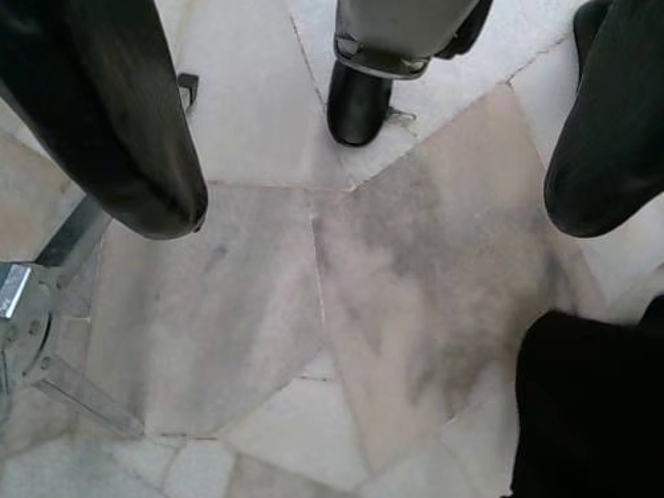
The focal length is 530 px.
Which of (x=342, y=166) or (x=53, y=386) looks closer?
(x=53, y=386)

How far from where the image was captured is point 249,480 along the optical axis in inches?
25.49

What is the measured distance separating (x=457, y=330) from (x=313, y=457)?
23.6 cm

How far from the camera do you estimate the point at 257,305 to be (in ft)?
2.09

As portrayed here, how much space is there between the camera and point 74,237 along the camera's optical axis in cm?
39.7

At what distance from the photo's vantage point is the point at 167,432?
644 millimetres

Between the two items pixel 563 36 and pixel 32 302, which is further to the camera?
pixel 563 36

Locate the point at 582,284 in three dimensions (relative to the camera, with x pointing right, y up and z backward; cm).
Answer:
(31.0, -4.4, -64.0)

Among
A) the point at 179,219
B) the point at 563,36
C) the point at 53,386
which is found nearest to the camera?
the point at 179,219

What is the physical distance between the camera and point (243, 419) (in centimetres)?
64.4

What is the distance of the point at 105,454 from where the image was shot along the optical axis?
2.114 ft

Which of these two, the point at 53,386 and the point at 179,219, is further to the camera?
the point at 53,386

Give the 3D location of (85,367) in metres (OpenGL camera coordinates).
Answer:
(-0.290, -0.140, -0.640)

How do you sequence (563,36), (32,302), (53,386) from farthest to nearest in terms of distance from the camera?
(563,36)
(53,386)
(32,302)

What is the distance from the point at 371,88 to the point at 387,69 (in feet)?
0.65

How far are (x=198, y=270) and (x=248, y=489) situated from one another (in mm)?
274

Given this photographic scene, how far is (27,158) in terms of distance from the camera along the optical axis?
0.62 metres

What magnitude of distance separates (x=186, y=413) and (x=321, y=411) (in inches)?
6.35

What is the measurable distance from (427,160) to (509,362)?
0.879ft

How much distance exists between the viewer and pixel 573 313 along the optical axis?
0.64m

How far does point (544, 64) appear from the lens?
62.1cm

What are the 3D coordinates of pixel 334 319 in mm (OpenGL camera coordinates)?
(3, -86, -640)

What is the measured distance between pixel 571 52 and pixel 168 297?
0.56 m
